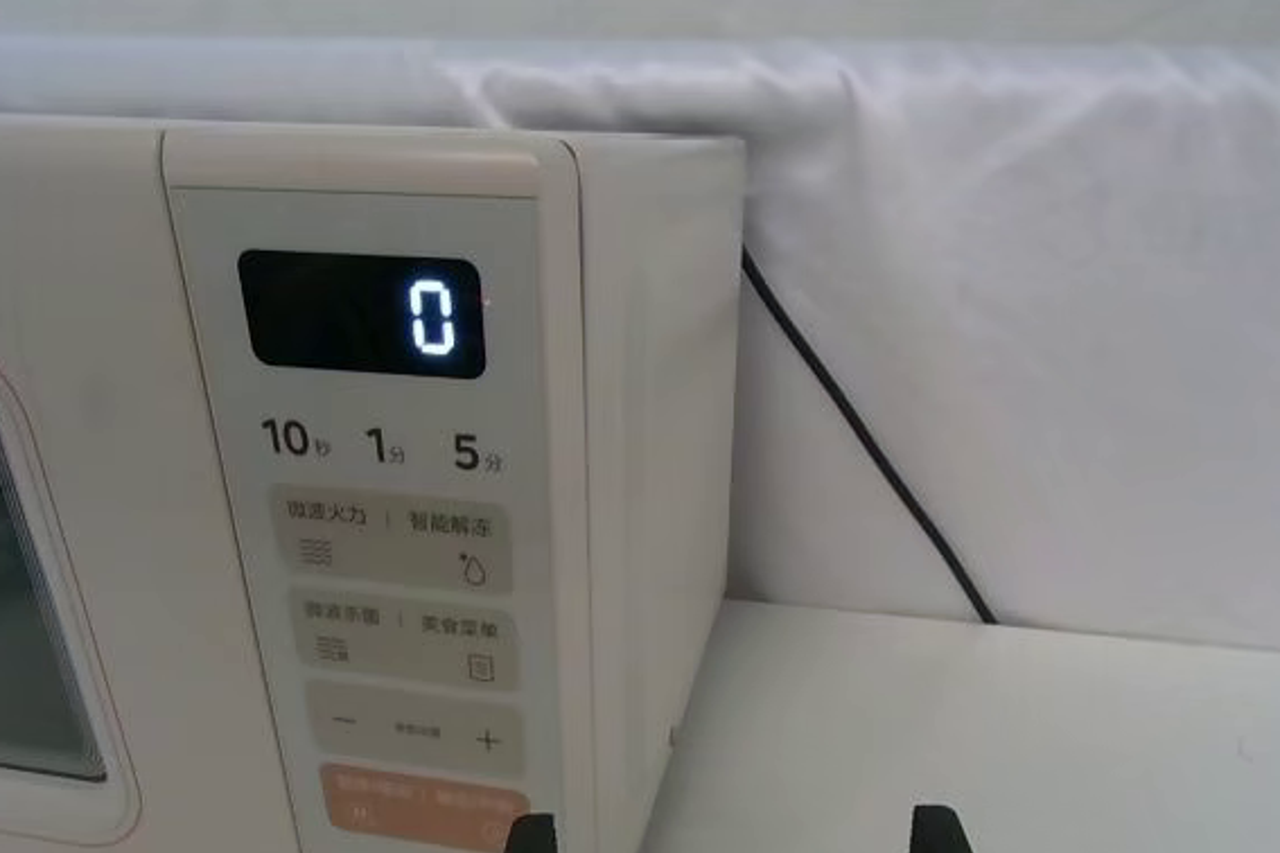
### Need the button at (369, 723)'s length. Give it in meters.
About 0.055 m.

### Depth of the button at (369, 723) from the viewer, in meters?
About 0.218 m.

